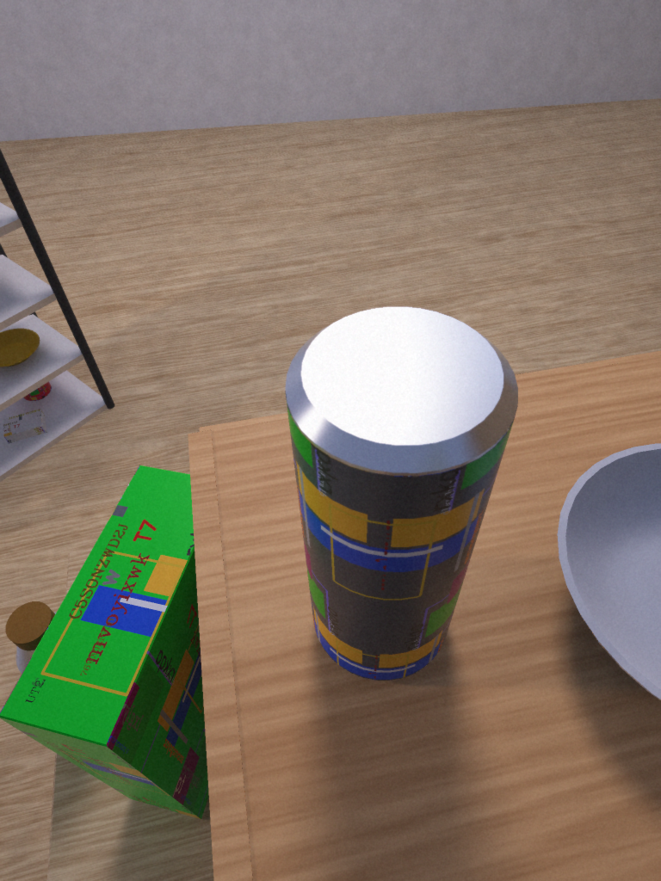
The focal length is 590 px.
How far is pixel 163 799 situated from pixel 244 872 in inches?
10.09

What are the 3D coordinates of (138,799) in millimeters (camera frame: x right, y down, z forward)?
(-145, 271, 441)

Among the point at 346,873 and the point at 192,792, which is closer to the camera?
the point at 346,873

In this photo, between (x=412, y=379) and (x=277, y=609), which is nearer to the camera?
(x=412, y=379)

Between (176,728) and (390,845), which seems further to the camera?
(176,728)

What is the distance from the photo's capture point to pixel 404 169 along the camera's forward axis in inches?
95.29

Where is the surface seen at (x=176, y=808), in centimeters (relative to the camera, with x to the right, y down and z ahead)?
(-11.1, 26.5, 42.1)

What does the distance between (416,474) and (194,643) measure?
29.3 centimetres

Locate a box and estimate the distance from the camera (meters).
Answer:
[127,656], 0.299 meters

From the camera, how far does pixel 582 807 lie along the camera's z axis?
190 millimetres

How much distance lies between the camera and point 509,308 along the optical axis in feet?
5.937

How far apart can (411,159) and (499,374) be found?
264.5 centimetres

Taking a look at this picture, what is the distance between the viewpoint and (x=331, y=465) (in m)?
0.124

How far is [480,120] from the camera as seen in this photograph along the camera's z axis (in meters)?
2.713

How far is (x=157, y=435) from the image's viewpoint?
59.50 inches

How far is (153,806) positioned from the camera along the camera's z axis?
0.448 meters

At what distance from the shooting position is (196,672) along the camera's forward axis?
0.377 metres

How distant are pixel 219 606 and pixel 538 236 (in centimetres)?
214.1
